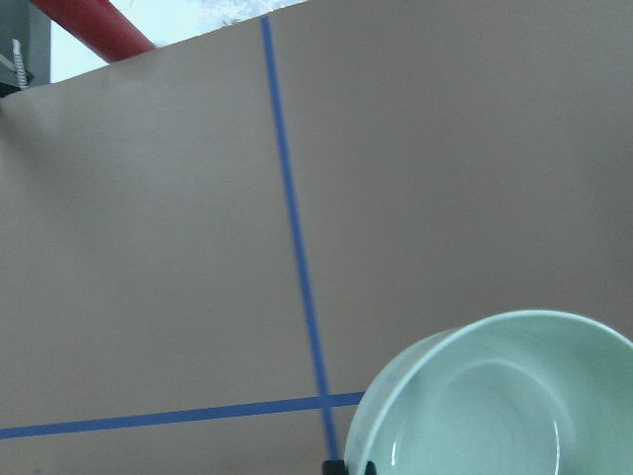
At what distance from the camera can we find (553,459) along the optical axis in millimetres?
209

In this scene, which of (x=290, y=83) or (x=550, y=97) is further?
(x=290, y=83)

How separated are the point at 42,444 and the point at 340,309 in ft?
1.088

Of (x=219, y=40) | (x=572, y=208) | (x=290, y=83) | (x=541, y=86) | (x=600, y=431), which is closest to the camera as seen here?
(x=600, y=431)

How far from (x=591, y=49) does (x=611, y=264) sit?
187 millimetres

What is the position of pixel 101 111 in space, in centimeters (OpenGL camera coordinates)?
(-24.3, 14.6, -51.9)

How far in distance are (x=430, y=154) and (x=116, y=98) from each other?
354mm

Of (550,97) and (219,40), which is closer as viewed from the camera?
(550,97)

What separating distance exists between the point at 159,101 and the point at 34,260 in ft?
0.729

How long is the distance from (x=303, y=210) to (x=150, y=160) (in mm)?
181

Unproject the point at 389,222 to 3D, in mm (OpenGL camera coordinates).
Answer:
(64, 16, -410)

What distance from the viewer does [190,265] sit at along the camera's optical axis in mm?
452

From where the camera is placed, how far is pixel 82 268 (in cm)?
48.4

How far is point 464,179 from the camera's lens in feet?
1.313

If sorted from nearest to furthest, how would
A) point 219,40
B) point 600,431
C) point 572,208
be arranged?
point 600,431 → point 572,208 → point 219,40

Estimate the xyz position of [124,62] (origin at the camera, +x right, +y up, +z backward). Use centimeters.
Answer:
(-22.1, 20.4, -52.7)

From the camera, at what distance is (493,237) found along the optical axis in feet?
1.260

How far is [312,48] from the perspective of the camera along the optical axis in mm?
466

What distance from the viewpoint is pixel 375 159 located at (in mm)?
425

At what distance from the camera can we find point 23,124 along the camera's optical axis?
0.545m

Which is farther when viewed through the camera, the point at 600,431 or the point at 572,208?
the point at 572,208

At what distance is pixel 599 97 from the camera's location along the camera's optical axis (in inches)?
15.14

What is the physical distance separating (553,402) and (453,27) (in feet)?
1.155
